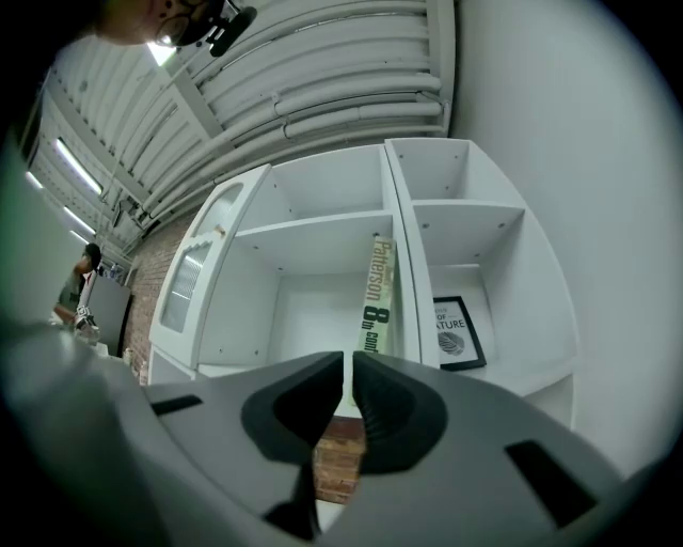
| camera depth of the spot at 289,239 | 37.4 centimeters. |
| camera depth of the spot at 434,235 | 33.0 centimeters. |
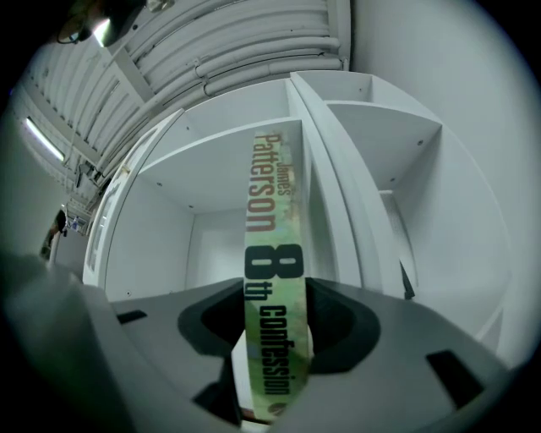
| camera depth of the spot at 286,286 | 8.1 centimeters. |
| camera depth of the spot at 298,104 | 17.6 centimeters. |
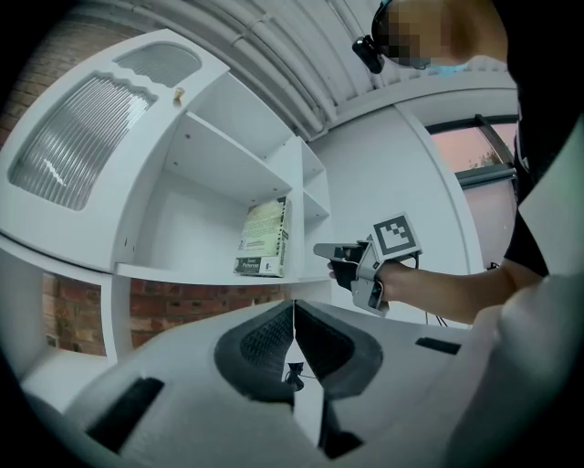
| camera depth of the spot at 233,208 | 53.5 centimeters. |
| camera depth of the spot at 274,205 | 45.2 centimeters. |
